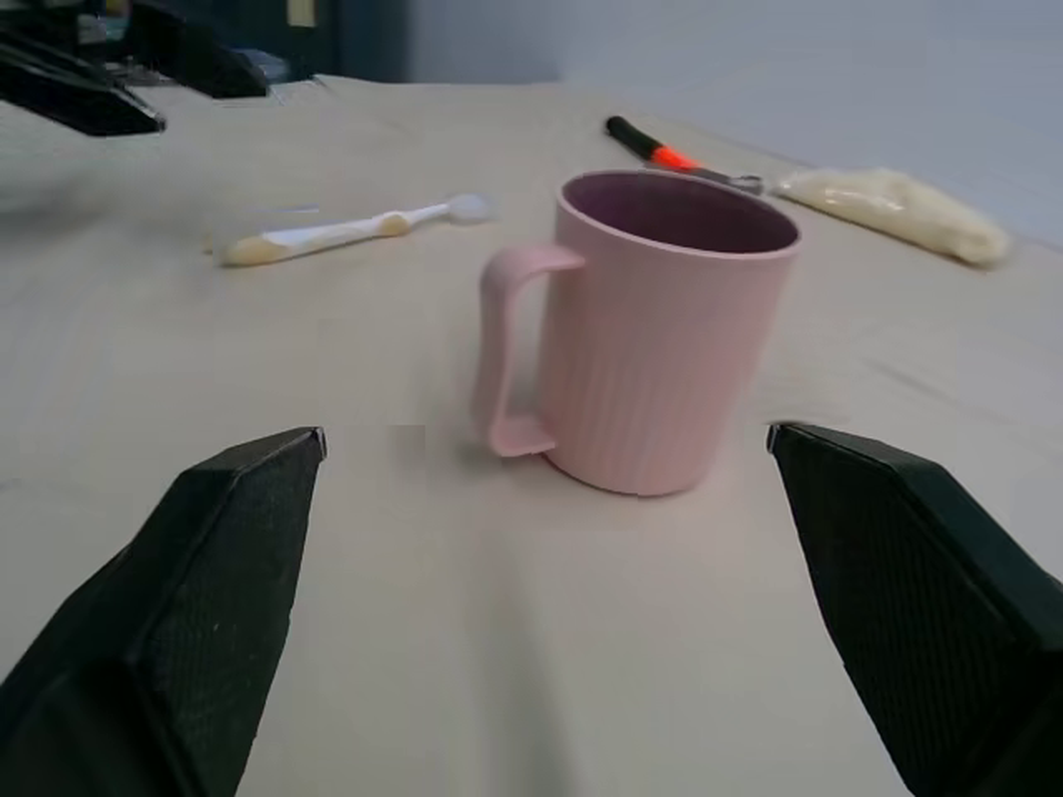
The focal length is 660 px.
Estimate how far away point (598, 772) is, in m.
0.153
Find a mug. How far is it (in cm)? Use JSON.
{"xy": [666, 264], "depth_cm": 18.3}
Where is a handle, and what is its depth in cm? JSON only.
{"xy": [515, 435], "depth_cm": 23.3}
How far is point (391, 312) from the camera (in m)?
0.325
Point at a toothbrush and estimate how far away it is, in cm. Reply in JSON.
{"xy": [467, 208], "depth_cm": 44.3}
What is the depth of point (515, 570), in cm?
20.1
